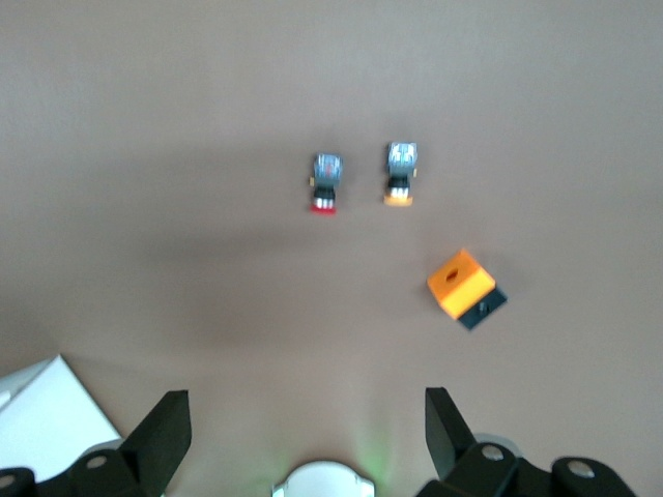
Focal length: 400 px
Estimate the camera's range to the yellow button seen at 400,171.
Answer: 20.4 in
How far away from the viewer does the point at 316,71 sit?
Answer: 19.6 in
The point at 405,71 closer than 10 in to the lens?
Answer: nope
